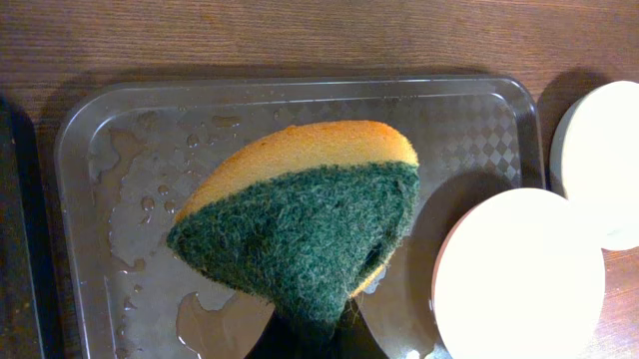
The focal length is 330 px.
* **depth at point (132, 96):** 22.2 cm
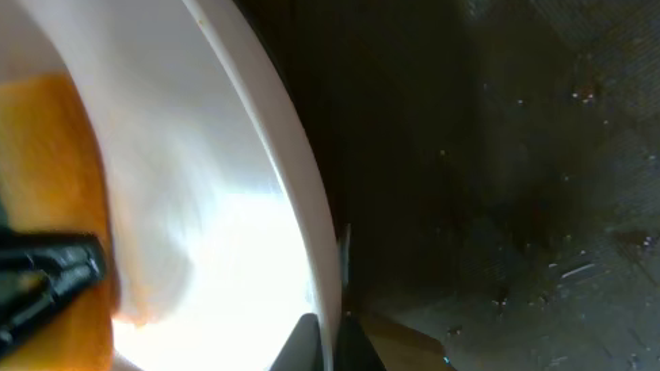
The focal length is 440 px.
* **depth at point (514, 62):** 6.9 cm
